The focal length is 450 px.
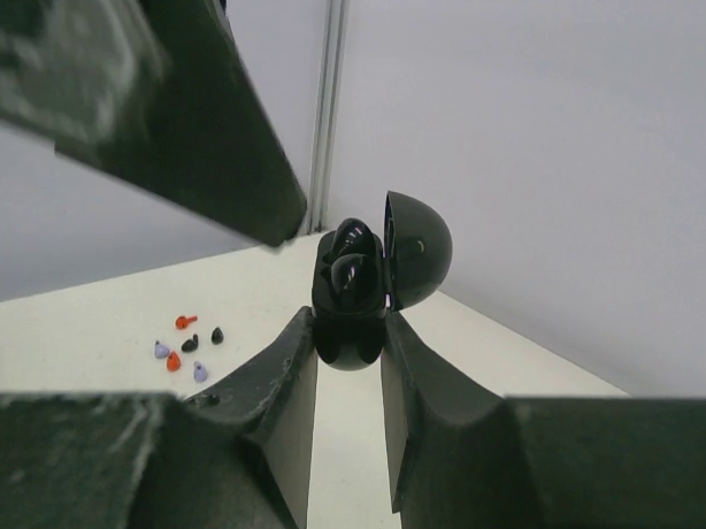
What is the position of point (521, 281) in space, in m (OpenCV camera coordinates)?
(0.250, 0.025, 0.662)

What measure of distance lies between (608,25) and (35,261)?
827mm

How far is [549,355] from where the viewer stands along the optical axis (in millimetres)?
613

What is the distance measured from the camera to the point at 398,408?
0.098 m

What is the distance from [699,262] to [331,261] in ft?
1.775

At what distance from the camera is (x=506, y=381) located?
1.805 feet

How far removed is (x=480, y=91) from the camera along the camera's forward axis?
65.0 cm

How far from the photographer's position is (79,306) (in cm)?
57.5

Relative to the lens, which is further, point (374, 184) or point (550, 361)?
point (374, 184)

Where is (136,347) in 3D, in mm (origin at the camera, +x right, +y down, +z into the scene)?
(-250, 96, 515)

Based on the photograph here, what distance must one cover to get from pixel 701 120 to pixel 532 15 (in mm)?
242

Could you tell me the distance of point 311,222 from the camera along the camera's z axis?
3.200 ft

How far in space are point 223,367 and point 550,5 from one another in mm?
596

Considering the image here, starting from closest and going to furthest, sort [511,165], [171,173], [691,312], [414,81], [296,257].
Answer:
[171,173]
[691,312]
[511,165]
[414,81]
[296,257]

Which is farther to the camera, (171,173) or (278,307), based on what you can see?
(278,307)

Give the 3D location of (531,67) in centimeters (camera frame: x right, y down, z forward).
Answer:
(23.8, -26.3, 59.0)

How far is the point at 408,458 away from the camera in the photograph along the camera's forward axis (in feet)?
0.264

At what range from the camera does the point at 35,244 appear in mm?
645

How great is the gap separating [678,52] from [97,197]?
77.8cm

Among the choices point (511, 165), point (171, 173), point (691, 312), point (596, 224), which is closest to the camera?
point (171, 173)

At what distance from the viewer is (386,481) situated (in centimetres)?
39.7

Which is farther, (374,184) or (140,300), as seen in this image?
(374,184)

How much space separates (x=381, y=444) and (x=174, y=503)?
427 millimetres
